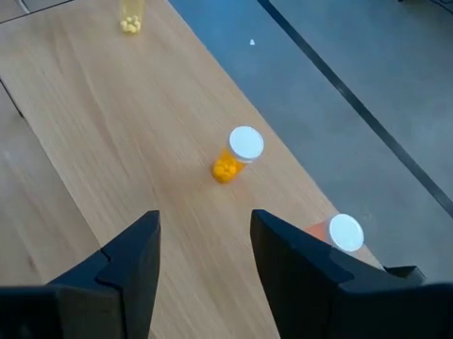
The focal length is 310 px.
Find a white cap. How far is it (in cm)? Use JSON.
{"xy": [245, 140], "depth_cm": 22.4}
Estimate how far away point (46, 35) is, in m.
0.30
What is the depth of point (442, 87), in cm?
187.1
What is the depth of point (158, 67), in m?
0.31
